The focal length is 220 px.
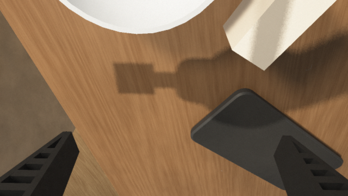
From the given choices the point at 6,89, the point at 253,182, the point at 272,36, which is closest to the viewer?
the point at 272,36

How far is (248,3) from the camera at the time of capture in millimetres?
129

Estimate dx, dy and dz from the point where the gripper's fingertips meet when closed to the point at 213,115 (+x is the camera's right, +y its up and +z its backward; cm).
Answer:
(3.3, 0.9, -7.7)

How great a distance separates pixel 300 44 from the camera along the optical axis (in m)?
0.155

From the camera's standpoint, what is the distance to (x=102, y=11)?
0.124 meters

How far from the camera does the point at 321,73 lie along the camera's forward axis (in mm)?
169

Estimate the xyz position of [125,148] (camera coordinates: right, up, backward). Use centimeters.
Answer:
(-5.2, -5.5, -23.5)

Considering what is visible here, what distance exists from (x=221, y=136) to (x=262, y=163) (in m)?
0.062

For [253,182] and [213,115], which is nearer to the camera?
[213,115]

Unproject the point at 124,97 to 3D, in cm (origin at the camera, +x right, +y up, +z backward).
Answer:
(-4.3, 0.0, -19.1)

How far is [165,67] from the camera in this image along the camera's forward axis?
0.171 metres

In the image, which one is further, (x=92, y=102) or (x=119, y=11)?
(x=92, y=102)

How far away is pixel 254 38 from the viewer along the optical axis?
0.380 ft

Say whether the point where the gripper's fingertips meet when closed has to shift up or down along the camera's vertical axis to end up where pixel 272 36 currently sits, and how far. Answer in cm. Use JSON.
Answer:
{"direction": "up", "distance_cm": 5.6}

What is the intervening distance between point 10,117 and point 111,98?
1.576ft

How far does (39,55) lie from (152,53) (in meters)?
0.088

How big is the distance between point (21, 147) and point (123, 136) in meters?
0.473

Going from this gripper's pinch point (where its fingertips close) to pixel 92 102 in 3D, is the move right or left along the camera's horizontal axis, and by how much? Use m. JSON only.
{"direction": "left", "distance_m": 0.074}

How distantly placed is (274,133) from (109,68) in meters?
0.156

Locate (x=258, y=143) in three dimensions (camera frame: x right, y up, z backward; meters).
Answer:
(0.081, -0.044, -0.209)

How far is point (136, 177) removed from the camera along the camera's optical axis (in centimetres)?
26.8

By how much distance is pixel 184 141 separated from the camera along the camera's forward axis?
0.733 feet

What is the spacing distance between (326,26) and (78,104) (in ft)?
0.667

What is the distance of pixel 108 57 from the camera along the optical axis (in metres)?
0.168

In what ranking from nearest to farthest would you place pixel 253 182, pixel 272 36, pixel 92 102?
pixel 272 36 < pixel 92 102 < pixel 253 182

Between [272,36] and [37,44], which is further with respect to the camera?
[37,44]

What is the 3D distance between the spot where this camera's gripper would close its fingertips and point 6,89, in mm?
578
